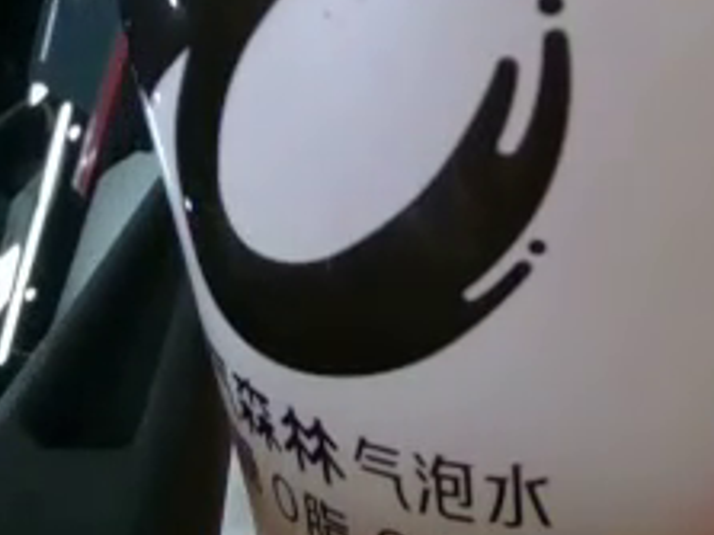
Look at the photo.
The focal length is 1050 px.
Is point column 312, row 427 less than 10cm out from the lens? Write 1 for yes and 0 for no.
1
If I'm looking through this camera, how far away is point column 392, row 296?
approximately 6.7cm
Point column 113, row 350 further away than point column 340, row 203? Write 1 for yes and 0 for no.
1
How far does the camera sit from point column 363, row 84?
approximately 6.1cm
